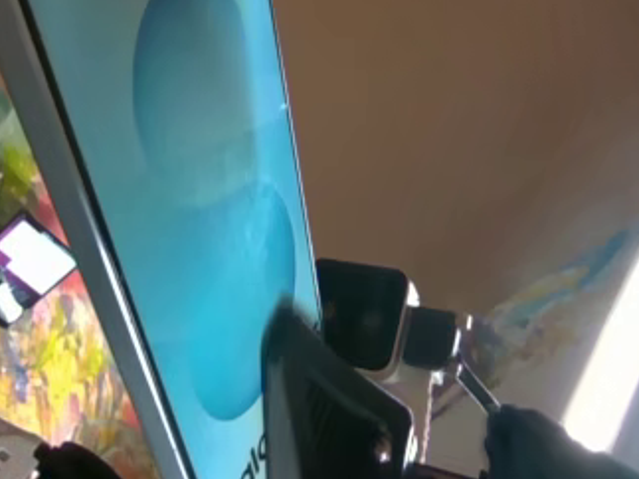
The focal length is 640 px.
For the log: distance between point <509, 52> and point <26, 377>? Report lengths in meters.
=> 2.829 meters
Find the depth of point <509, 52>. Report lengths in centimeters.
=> 86.7 centimeters
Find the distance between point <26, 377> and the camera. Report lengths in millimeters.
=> 2969 millimeters
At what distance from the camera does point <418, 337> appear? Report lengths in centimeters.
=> 25.0 centimeters
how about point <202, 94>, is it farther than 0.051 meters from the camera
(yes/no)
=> yes
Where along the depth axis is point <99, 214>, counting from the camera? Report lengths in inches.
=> 3.6 inches
